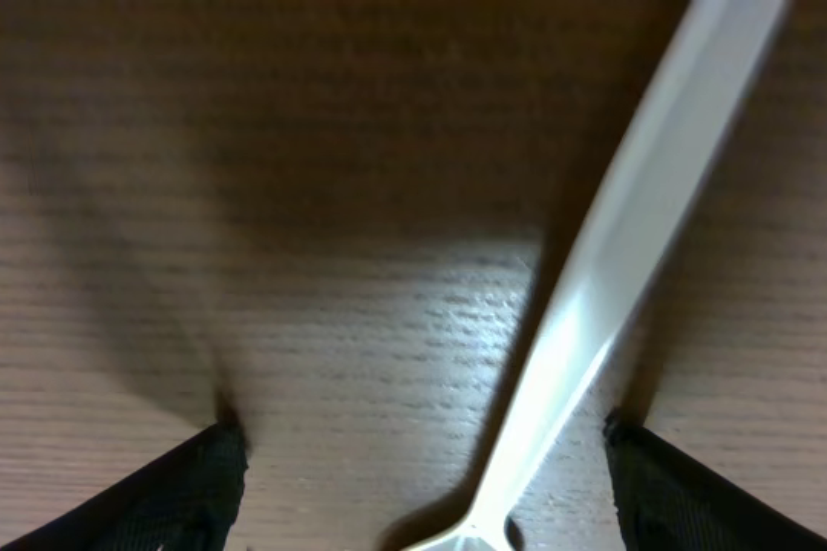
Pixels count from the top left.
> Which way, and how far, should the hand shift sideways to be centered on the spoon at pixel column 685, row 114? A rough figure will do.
3 centimeters right
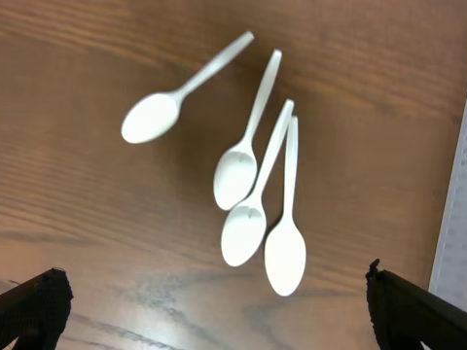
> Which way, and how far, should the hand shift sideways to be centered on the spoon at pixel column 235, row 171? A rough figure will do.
2 centimeters right
